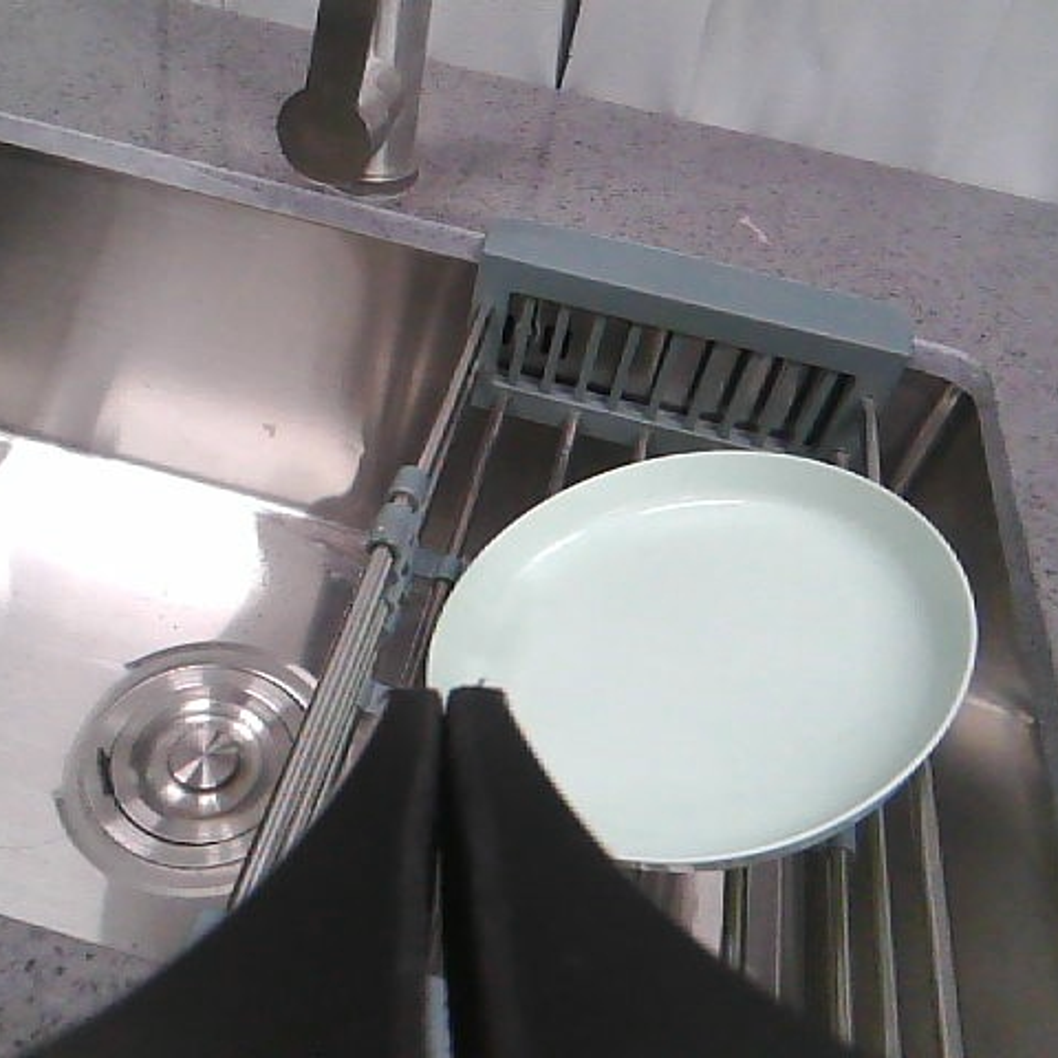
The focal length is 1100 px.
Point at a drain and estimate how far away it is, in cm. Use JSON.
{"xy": [177, 759], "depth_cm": 53.3}
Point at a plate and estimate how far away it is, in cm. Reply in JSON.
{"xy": [726, 640], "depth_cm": 39.8}
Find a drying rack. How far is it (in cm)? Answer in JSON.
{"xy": [629, 351], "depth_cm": 51.3}
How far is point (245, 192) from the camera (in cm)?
52.4
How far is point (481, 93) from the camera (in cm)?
61.7
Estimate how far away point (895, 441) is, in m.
0.511
